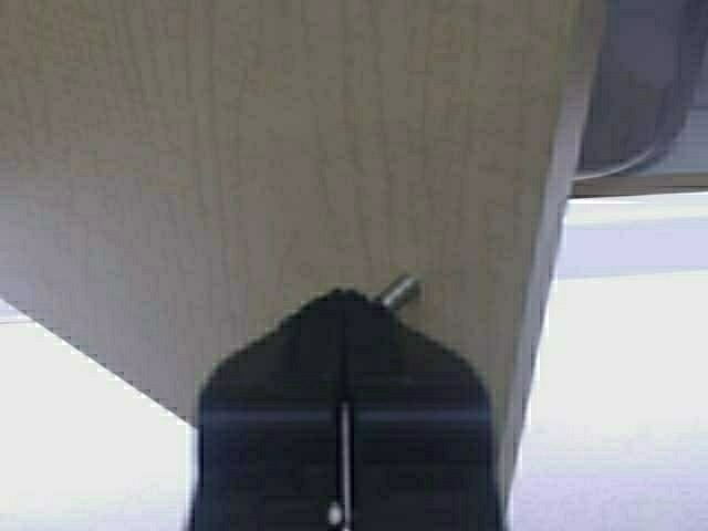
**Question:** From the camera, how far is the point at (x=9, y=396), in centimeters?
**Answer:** 80.3 centimeters

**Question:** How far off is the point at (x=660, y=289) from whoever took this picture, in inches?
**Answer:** 36.4 inches

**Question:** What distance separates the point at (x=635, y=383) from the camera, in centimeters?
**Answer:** 81.6 centimeters

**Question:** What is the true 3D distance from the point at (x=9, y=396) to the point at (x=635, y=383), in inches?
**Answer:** 27.1 inches

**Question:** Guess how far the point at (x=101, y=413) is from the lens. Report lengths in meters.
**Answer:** 0.782 meters

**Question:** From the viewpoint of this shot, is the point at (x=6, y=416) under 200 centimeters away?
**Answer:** yes

